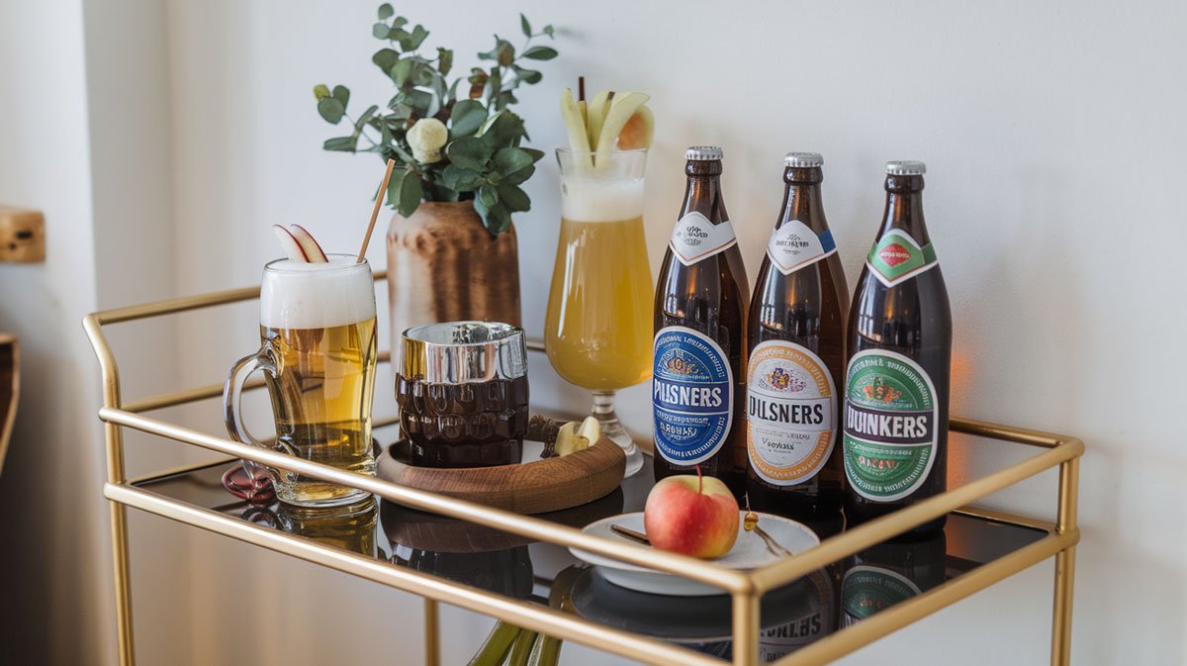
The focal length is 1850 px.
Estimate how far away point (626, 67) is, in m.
1.453
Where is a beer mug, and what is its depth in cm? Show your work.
Pixel: (314, 373)
Edges: (311, 504), (316, 263)
Span in the image = sqrt((316 - 311)**2 + (504 - 263)**2) = 241 px
Real span ~ 17.4 cm
Depth = focal length * real span / span in the image = 1850 * 17.4 / 241 = 133.6 cm
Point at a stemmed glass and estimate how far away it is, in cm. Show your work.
Pixel: (600, 284)
Edges: (598, 153), (627, 474)
Span in the image = sqrt((627 - 598)**2 + (474 - 153)**2) = 322 px
Real span ~ 24.4 cm
Depth = focal length * real span / span in the image = 1850 * 24.4 / 322 = 140.2 cm
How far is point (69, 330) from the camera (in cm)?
179.5
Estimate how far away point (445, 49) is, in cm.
151.7
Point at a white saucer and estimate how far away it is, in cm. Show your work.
Pixel: (679, 586)
Edges: (580, 559), (819, 540)
Span in the image = sqrt((819 - 580)**2 + (559 - 540)**2) = 240 px
Real span ~ 15.3 cm
Depth = focal length * real span / span in the image = 1850 * 15.3 / 240 = 117.9 cm
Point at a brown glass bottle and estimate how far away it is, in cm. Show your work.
Pixel: (898, 364)
Edges: (891, 511), (906, 161)
Span in the image = sqrt((906 - 891)**2 + (511 - 161)**2) = 350 px
Real span ~ 22.8 cm
Depth = focal length * real span / span in the image = 1850 * 22.8 / 350 = 120.5 cm
